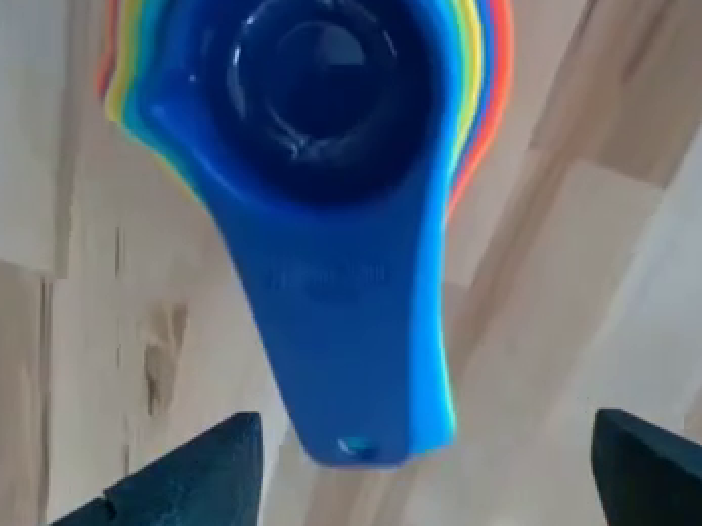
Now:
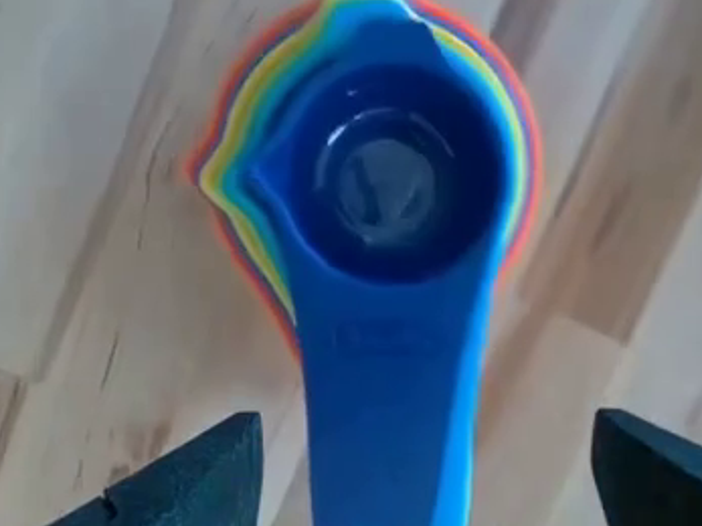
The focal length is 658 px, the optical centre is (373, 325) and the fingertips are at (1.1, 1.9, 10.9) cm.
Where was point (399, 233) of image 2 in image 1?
[338, 144]
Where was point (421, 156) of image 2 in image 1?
[358, 42]
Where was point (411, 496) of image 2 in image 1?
[385, 404]
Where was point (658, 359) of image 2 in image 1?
out of view
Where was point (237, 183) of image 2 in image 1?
[138, 118]
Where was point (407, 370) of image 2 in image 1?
[357, 301]
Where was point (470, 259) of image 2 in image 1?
[412, 182]
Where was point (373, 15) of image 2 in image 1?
out of view
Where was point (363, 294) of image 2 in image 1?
[296, 231]
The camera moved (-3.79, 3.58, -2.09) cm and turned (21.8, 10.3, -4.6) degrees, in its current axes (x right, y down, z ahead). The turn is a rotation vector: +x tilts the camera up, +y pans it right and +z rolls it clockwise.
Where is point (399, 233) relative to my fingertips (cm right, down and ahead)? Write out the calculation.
Match in image 1: (338, 144)
Lens distortion: small
With the camera's turn undone = (338, 144) rotated by (-21.8, -10.3, 4.6) degrees = (223, 391)
Shift in x = 223 − 399 = -176 px
Pixels from centre = 223 − 373 = -150 px
Depth = (focal length × move right − pixels from centre × move ahead) / shift = (658 × (-3.79) − (-150) × (-2.09)) / (-176) = (-2493.82 − 313.5) / (-176) = -2807.32 / (-176) = 16.0 cm
Right of the camera = (x − centre x) × depth / focal length = (399 − 373) × 16.0 / 658 = 0.6 cm
Down from the camera = (y − centre y) × depth / focal length = (233 − 325) × 16.0 / 658 = -2.2 cm
From the fingertips = (right, down, depth) − fingertips = (0.6, -2.2, 16.0) − (1.1, 1.9, 10.9) = (-0.5, -4.1, 5.1) cm
Would the fingertips close on that exact spot? no
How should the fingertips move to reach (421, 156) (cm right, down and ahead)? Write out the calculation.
Match in image 1: (358, 42)
Lens distortion: small
With the camera's turn undone = (358, 42) rotated by (-21.8, -10.3, 4.6) degrees = (255, 301)
Shift in x = 255 − 421 = -166 px
Pixels from centre = 255 − 373 = -118 px
Depth = (focal length × move right − pixels from centre × move ahead) / shift = (658 × (-3.79) − (-118) × (-2.09)) / (-166) = (-2493.82 − 246.62) / (-166) = -2740.44 / (-166) = 16.5 cm
Right of the camera = (x − centre x) × depth / focal length = (421 − 373) × 16.5 / 658 = 1.2 cm
Down from the camera = (y − centre y) × depth / focal length = (156 − 325) × 16.5 / 658 = -4.2 cm
From the fingertips = (right, down, depth) − fingertips = (1.2, -4.2, 16.5) − (1.1, 1.9, 10.9) = (0.1, -6.1, 5.6) cm
Would the fingertips close on that exact spot? no
